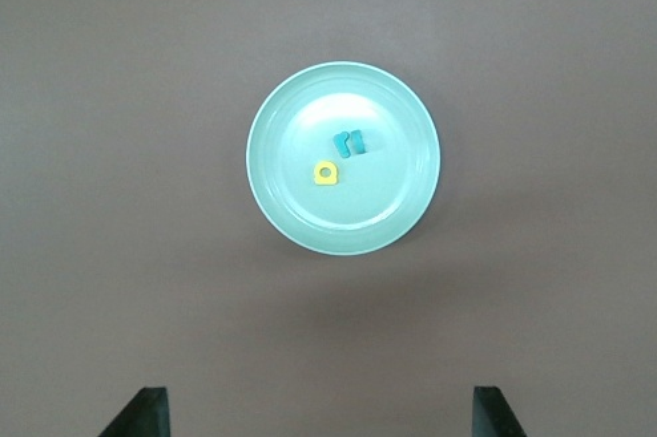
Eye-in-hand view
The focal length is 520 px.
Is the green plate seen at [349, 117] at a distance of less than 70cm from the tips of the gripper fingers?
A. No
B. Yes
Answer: B. Yes
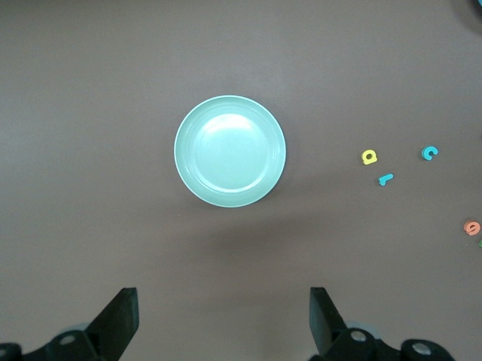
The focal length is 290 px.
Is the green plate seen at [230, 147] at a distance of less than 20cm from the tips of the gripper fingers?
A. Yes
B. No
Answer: B. No
